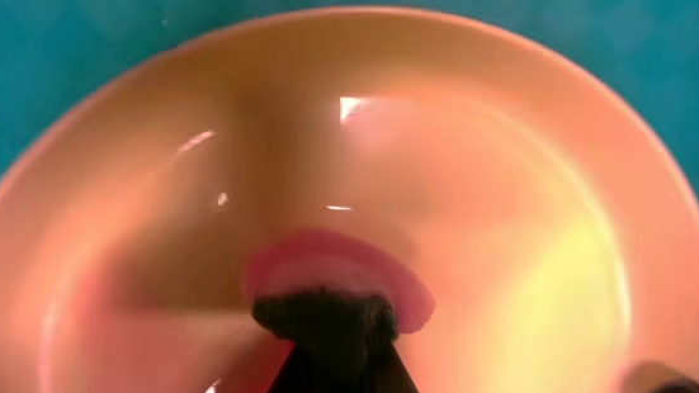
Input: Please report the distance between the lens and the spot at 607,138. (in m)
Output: Its depth is about 0.110 metres.
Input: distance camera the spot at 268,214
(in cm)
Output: Somewhere near 10.8 centimetres.
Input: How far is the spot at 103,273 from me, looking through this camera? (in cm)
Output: It's about 10.6 centimetres away.
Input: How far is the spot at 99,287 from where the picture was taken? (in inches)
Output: Estimated at 4.2 inches.
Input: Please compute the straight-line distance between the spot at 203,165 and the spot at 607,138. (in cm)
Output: Estimated: 10.6 centimetres.
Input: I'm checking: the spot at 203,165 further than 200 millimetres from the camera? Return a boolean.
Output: false
